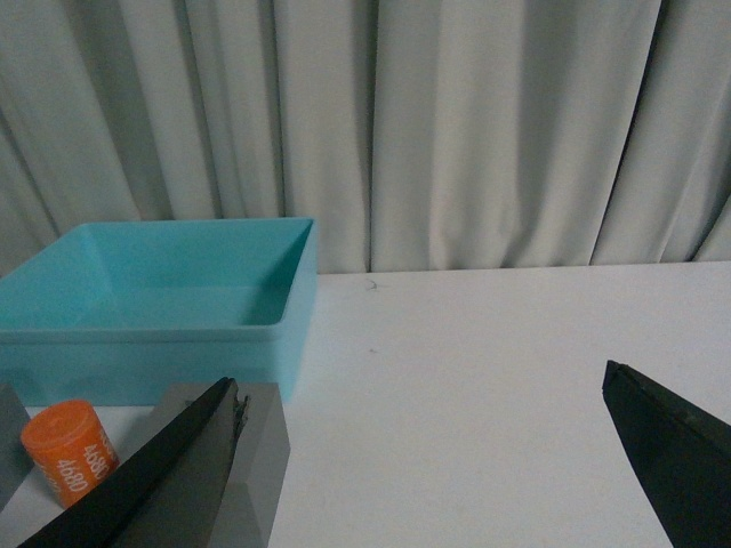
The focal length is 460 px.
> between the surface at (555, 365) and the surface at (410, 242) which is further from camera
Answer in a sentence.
Of the surface at (555, 365) and the surface at (410, 242), the one farther from the camera is the surface at (410, 242).
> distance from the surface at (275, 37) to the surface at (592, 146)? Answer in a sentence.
The surface at (592, 146) lies at a distance from the surface at (275, 37) of about 395 mm.
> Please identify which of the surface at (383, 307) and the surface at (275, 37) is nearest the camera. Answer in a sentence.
Out of the surface at (383, 307) and the surface at (275, 37), closest to the camera is the surface at (275, 37).
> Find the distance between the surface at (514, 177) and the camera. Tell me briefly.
The depth of the surface at (514, 177) is 599 mm.
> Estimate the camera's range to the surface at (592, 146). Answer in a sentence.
The surface at (592, 146) appears at a camera distance of 557 mm.
